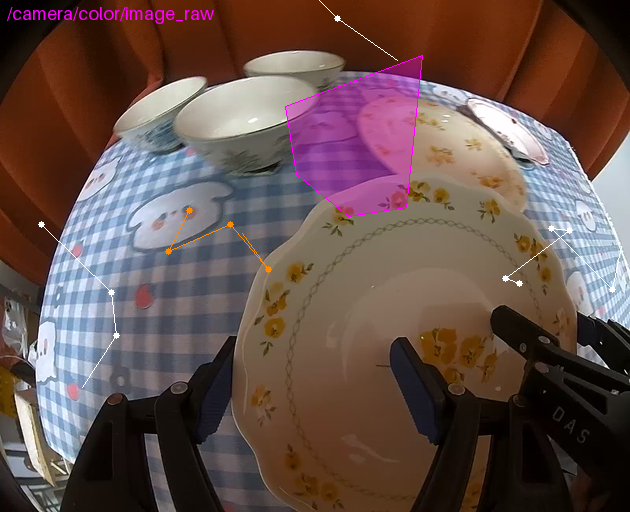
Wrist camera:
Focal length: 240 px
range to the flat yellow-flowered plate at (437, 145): 234 millimetres.
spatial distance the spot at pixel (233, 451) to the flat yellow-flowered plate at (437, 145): 355 millimetres.
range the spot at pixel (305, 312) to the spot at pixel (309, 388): 40 millimetres.
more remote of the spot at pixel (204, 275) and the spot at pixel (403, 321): The spot at pixel (204, 275).
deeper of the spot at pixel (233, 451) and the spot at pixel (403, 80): The spot at pixel (403, 80).
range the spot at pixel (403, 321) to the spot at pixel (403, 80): 455 millimetres.
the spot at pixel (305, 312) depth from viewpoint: 121 millimetres.
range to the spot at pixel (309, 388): 116 millimetres.
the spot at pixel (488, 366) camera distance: 120 millimetres.
